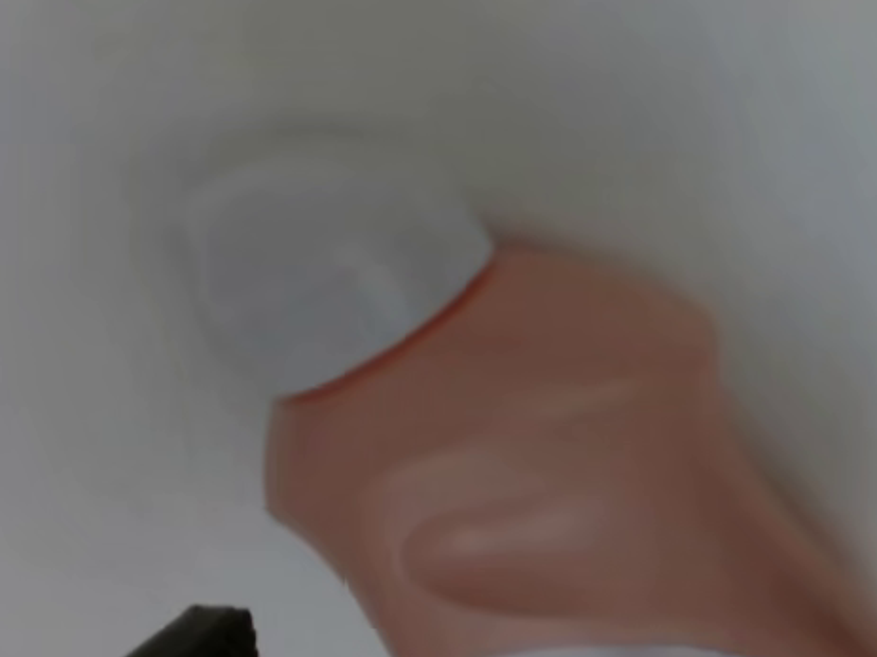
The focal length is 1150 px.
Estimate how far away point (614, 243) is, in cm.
13.3
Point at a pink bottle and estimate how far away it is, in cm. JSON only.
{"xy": [607, 529], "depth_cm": 12.2}
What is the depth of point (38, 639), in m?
0.156
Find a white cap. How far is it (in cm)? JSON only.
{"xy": [332, 267], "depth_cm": 11.8}
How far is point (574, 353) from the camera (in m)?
0.122
